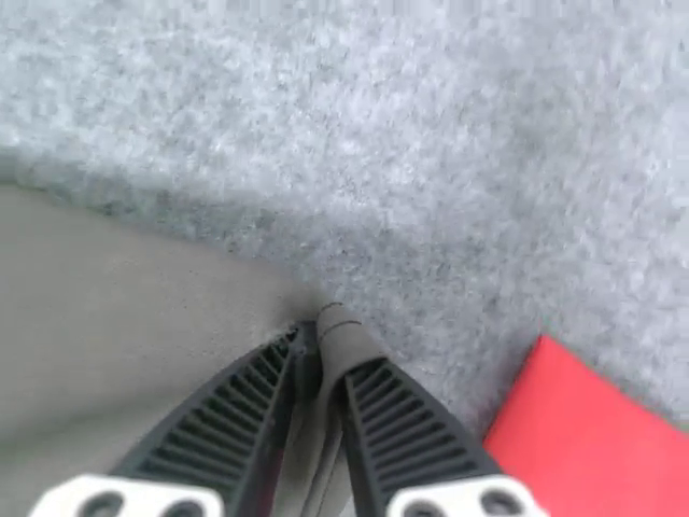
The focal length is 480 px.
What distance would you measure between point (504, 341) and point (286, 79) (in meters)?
0.13

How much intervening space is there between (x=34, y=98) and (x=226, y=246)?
0.08m

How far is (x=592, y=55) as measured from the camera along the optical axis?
20.4cm

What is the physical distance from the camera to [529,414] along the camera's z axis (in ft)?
0.61

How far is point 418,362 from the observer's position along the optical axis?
193 mm

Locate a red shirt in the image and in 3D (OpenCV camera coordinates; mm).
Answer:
[580, 431], at (87, 67, 188)

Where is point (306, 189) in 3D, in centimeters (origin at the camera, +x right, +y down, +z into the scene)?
(-1.8, -2.6, 18.1)

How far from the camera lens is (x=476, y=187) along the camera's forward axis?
19.5cm

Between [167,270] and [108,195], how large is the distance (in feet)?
0.14

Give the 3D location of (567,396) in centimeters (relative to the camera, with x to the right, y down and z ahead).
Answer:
(8.3, 5.3, 18.9)

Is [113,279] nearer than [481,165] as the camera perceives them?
Yes

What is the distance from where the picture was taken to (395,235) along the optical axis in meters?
0.19

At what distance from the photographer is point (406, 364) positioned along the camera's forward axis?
192mm

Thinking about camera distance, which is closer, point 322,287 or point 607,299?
point 322,287

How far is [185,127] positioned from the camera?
17.2 cm

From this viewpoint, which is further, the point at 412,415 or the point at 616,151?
the point at 616,151

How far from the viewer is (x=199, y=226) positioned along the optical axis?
0.17 m

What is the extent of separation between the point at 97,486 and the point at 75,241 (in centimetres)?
9.7
